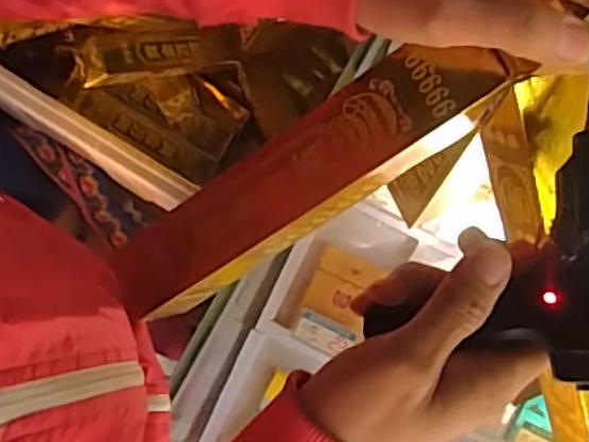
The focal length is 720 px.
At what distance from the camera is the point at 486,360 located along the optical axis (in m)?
0.28

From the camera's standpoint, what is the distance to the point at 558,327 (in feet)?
0.89

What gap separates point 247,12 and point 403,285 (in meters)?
0.14

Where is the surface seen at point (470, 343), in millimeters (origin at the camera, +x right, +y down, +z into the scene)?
(71, 49, 288)

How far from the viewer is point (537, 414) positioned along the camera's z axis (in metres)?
0.61

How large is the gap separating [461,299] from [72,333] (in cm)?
15.3

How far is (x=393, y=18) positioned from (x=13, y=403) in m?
0.20

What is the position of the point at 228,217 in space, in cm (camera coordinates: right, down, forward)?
(-3.3, -0.2, 36.8)

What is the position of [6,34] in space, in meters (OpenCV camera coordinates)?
(-0.346, -0.225, 0.888)

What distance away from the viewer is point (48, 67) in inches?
43.95

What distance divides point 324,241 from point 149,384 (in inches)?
10.07

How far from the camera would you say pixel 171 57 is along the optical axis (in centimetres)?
81.2

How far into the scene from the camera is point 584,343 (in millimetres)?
266

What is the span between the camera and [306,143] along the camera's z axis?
34.7cm

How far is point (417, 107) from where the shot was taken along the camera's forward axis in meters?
0.32

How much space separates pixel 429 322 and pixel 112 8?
214 millimetres

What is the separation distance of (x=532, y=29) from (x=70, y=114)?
795 mm

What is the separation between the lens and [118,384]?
0.31m
